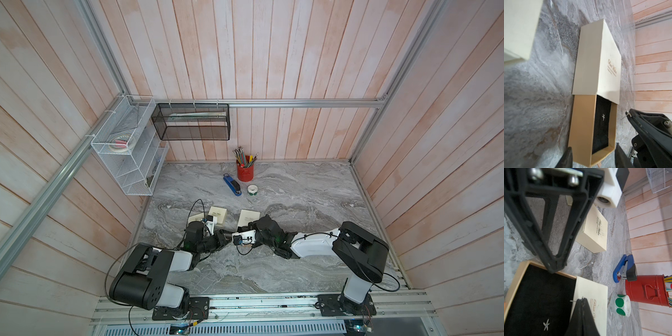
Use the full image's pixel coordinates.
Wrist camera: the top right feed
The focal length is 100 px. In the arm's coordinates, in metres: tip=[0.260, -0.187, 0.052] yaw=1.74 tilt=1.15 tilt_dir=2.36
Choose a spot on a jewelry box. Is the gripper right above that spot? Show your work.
Jewelry box: at (597, 62)
Where the gripper would land: (563, 142)
Gap right in the picture ~ 0.012 m
Gap up in the picture ~ 0.084 m
Picture right, in the arm's axes = (cos(yaw), sin(yaw)) = (cos(1.74), sin(1.74)) = (-0.168, 0.986)
Picture up, in the arm's axes = (-sin(yaw), cos(yaw)) = (-0.986, -0.168)
Move = gap right * picture right + gap up * picture up = 0.012 * (-0.168, 0.986) + 0.084 * (-0.986, -0.168) = (-0.085, -0.002) m
New position = tip + move = (0.260, -0.187) + (-0.085, -0.002) = (0.175, -0.189) m
Length of the move = sqrt((-0.085)**2 + (-0.002)**2) = 0.085 m
Lined up (within 0.02 m)? 0.085 >= 0.02, so no
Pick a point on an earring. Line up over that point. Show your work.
Earring: at (603, 117)
Where the gripper would land: (563, 142)
Gap right in the picture ~ 0.062 m
Gap up in the picture ~ 0.020 m
Picture right, in the arm's axes = (cos(yaw), sin(yaw)) = (cos(1.74), sin(1.74)) = (-0.168, 0.986)
Picture up, in the arm's axes = (-sin(yaw), cos(yaw)) = (-0.986, -0.168)
Move = gap right * picture right + gap up * picture up = 0.062 * (-0.168, 0.986) + 0.020 * (-0.986, -0.168) = (-0.030, 0.058) m
New position = tip + move = (0.260, -0.187) + (-0.030, 0.058) = (0.230, -0.129) m
Length of the move = sqrt((-0.030)**2 + 0.058**2) = 0.065 m
Lined up before moving (within 0.02 m)? 0.065 >= 0.02, so no
